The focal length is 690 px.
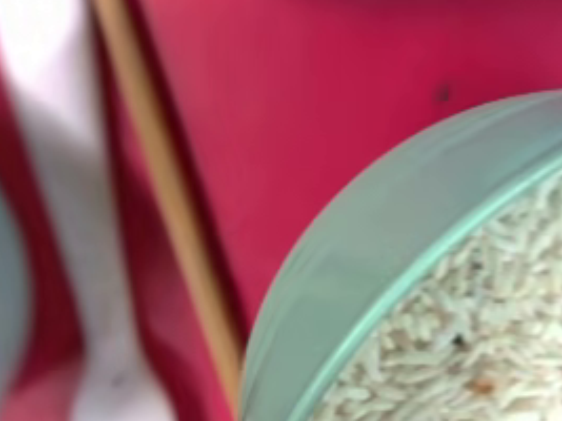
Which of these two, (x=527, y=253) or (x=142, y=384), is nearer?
(x=527, y=253)

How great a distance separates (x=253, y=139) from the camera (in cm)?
15.1

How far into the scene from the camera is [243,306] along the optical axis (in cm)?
16.0

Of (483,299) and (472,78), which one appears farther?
(472,78)

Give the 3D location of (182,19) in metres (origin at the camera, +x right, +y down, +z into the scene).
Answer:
(-0.021, -0.041, 0.146)

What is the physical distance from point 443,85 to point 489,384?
61mm

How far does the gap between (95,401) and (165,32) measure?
8.7cm

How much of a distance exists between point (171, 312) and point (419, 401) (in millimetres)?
62

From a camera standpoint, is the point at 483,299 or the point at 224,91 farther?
the point at 224,91

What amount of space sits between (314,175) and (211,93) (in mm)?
29

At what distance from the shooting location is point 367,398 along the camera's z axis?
125 mm

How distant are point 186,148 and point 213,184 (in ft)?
0.033

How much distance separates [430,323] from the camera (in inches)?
4.76

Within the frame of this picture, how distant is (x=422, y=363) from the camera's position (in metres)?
0.124

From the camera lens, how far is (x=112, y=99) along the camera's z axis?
0.149m

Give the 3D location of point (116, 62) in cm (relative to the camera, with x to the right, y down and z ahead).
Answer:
(-3.5, -3.2, 14.4)

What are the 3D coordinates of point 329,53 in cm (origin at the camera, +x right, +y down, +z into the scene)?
(1.0, -3.3, 14.6)

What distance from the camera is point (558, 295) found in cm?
12.1

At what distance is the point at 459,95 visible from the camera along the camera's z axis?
0.479 feet

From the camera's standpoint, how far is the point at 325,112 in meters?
0.149

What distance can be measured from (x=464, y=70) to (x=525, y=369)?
0.201 ft
